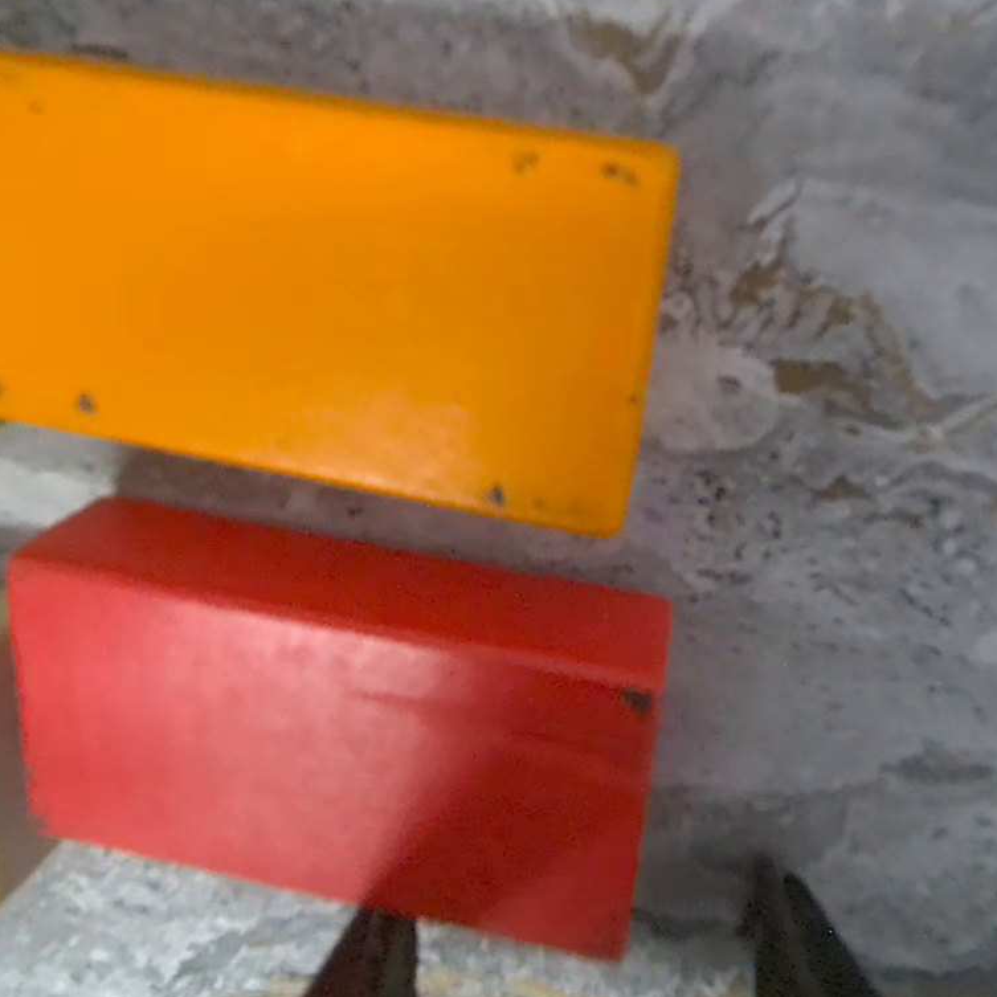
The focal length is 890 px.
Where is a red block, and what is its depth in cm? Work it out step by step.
Position in the image: (334, 723)
Endpoints: (15, 666), (651, 781)
Size in pixels = √((651 − 15)² + (781 − 666)²) = 646 px
Physical size ≈ 6.0 cm
Depth = focal length × physical size ÷ size in pixels = 890 × 6.0 ÷ 646 = 8.3 cm
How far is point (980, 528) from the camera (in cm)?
8.1
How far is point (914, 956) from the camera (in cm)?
9.5
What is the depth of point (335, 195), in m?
0.067
